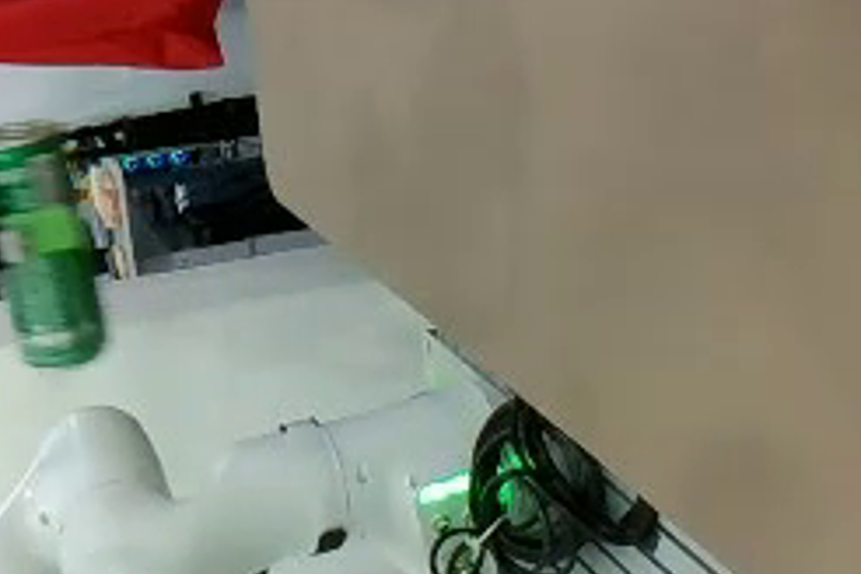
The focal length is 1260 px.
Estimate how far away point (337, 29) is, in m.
0.892
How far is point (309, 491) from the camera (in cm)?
104.7
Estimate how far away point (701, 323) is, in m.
0.512
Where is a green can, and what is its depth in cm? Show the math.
Position in the image: (19, 166)
Edge pixels: (0, 256), (89, 234)
Apparent span = √((89 − 0)² + (256 − 234)²) = 92 px
Real span ≈ 4.7 cm
Distance = focal length × real span / apparent span = 1260 × 4.7 / 92 = 64.4 cm
